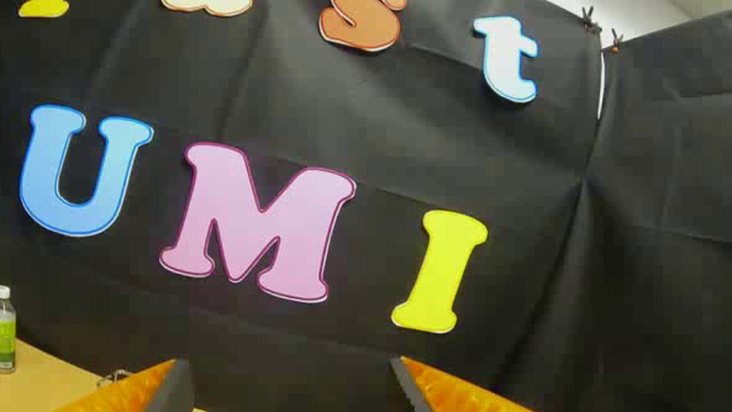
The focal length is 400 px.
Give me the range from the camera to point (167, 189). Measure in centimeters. 75 cm
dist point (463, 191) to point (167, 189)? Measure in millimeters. 632 mm
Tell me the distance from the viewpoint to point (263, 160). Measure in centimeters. 80 cm
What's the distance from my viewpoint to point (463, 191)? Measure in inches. 35 in
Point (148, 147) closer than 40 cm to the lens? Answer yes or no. no
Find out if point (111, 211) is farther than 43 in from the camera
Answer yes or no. no
